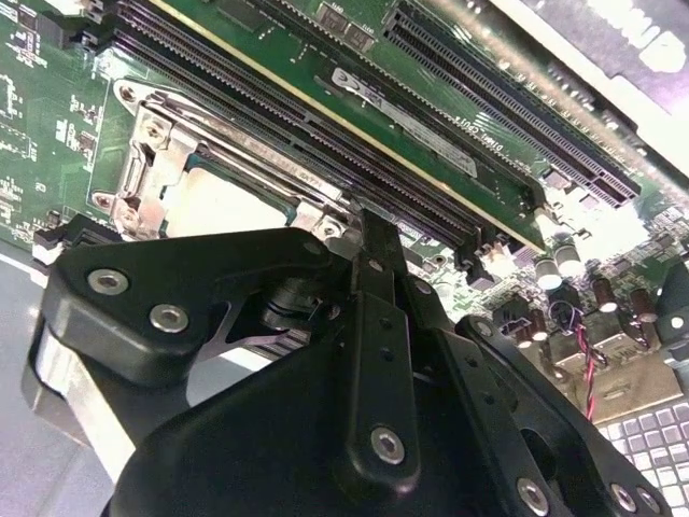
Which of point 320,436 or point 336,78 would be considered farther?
point 336,78

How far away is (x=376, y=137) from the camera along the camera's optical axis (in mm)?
104

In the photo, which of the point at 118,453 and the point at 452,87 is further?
the point at 452,87

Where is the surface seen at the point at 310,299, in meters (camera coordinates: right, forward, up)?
(-0.009, 0.115, -0.012)

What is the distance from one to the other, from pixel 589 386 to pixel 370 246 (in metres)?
0.100

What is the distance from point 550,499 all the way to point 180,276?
73mm

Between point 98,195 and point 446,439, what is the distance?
0.166 meters

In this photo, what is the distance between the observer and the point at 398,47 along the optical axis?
119mm

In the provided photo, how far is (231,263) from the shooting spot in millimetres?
92

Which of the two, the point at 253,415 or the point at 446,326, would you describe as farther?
the point at 446,326

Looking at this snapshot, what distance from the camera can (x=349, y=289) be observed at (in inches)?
4.40

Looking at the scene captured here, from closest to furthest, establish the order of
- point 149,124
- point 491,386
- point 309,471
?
point 309,471 → point 491,386 → point 149,124

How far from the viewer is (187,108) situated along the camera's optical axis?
0.459 feet

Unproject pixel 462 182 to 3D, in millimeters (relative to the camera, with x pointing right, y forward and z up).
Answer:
(32, 115, 20)

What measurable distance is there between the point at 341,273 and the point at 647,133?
80mm

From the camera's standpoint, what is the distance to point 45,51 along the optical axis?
0.136 metres

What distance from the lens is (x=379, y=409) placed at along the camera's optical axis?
68 mm

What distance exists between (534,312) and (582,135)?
0.268ft

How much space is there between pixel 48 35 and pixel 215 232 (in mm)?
81

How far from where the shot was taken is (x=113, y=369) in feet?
0.225

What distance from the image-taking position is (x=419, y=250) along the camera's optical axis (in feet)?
0.563

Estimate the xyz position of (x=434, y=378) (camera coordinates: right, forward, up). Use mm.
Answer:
(20, 92, -27)

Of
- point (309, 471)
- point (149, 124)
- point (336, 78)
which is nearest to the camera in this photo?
point (309, 471)
